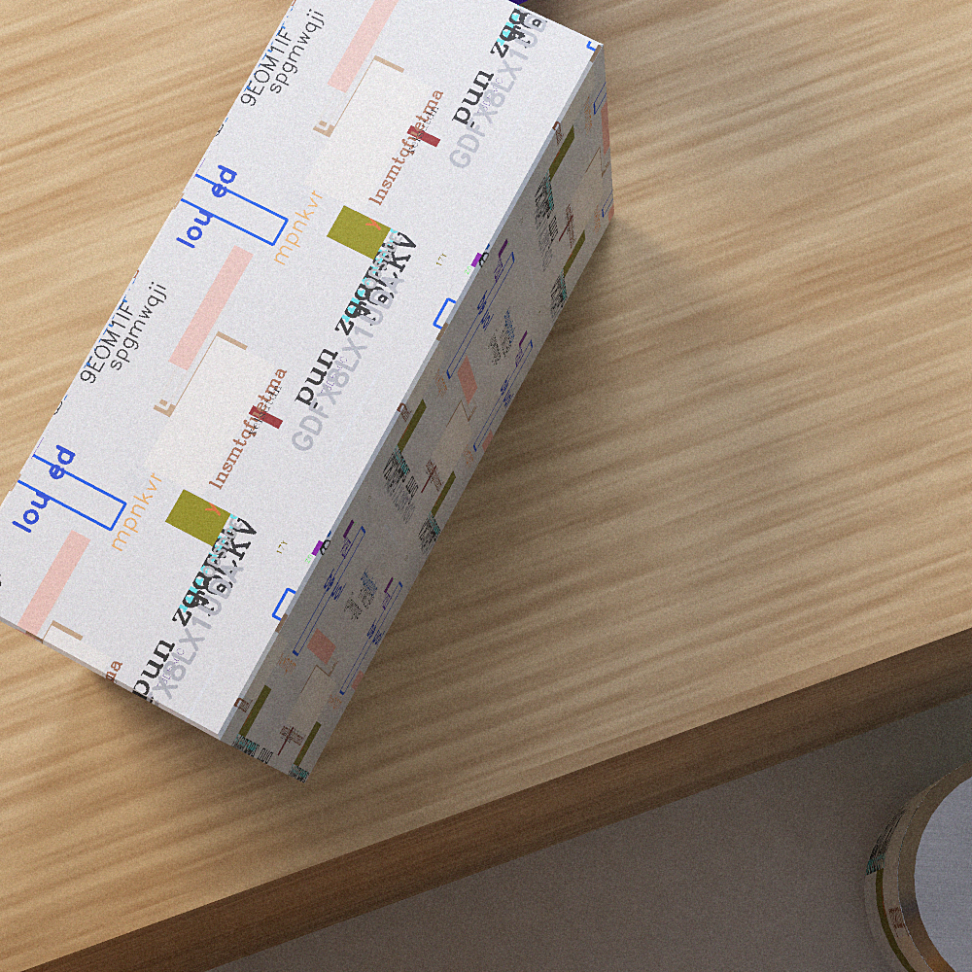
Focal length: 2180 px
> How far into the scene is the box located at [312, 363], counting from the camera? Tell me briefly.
Looks like 0.423 m.
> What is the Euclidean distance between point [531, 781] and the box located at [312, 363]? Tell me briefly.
That's roughly 0.130 m.
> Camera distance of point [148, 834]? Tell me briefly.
Its depth is about 0.507 m.
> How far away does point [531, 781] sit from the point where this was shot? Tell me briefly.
0.503 m or so.
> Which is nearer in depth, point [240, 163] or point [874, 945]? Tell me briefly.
Pretty sure it's point [240, 163].
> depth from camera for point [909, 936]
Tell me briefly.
Around 0.597 m.
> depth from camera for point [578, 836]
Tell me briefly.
Estimated at 0.711 m.
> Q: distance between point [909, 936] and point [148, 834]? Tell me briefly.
Close to 0.218 m.
